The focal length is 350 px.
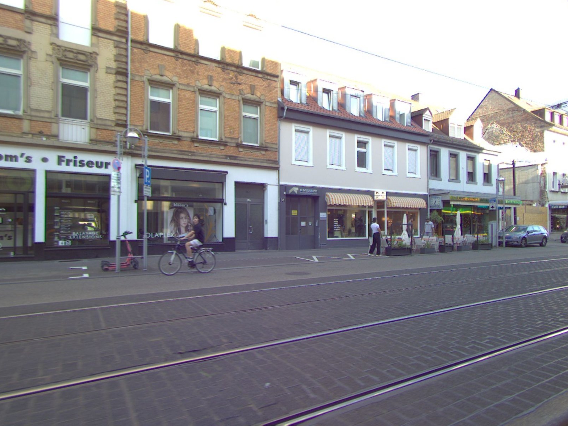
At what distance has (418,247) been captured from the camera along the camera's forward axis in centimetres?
1916

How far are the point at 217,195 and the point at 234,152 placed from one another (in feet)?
7.51

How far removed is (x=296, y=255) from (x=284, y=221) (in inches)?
315

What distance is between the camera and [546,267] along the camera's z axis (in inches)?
422

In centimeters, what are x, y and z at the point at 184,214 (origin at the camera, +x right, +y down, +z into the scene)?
(-476, 8, 1656)

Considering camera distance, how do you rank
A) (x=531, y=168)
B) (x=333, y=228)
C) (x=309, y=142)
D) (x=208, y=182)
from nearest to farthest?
1. (x=208, y=182)
2. (x=309, y=142)
3. (x=333, y=228)
4. (x=531, y=168)

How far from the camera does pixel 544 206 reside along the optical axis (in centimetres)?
3478

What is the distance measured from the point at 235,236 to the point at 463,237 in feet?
48.1

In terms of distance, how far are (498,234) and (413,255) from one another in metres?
12.6

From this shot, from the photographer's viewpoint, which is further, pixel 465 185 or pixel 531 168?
pixel 531 168

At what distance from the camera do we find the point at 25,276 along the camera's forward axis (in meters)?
9.59

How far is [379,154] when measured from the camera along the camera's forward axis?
2286 cm

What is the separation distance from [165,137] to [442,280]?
1261cm

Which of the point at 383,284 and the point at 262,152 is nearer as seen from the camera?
the point at 383,284

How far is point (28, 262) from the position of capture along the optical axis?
11.8 metres

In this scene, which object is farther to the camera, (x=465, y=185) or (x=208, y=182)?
(x=465, y=185)

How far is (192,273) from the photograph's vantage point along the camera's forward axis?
1038 centimetres

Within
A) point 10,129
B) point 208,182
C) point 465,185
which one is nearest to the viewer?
point 10,129

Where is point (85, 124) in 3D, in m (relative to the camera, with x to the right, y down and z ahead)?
(-8.05, -3.45, 13.93)

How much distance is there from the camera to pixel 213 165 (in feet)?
55.2

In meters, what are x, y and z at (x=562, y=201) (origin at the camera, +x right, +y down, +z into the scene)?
(26.12, -1.06, 33.67)

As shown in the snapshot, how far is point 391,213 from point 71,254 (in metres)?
21.7

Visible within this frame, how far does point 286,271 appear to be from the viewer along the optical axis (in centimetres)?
1048
